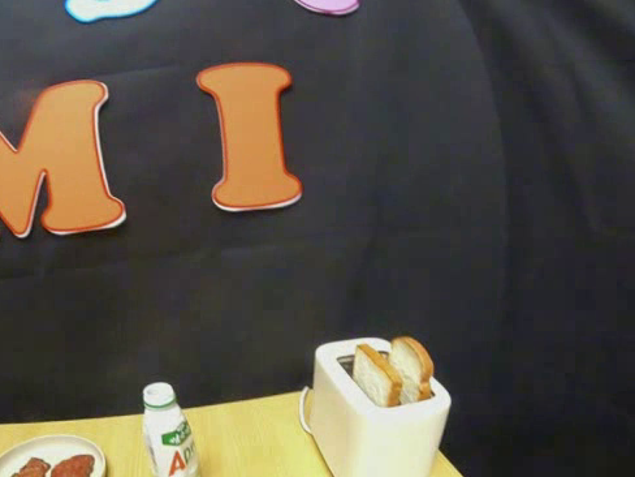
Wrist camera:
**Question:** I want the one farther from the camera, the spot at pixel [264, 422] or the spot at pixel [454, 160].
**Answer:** the spot at pixel [454, 160]

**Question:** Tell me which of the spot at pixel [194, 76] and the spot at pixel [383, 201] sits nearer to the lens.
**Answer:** the spot at pixel [194, 76]

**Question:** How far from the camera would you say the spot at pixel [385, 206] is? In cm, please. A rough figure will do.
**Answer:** 83 cm

